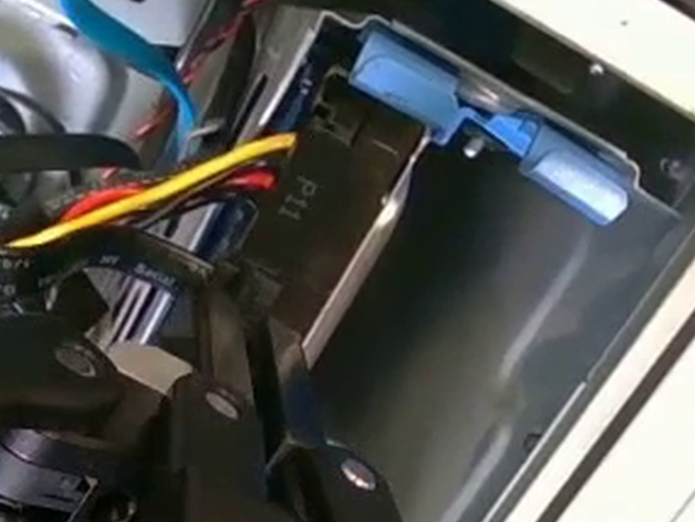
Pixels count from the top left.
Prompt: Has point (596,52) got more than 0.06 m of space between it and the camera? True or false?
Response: true

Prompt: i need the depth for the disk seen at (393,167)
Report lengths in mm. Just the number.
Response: 163

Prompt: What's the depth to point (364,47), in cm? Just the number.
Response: 15

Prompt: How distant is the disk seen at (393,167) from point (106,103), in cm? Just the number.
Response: 15

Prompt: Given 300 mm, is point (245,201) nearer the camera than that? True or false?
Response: true

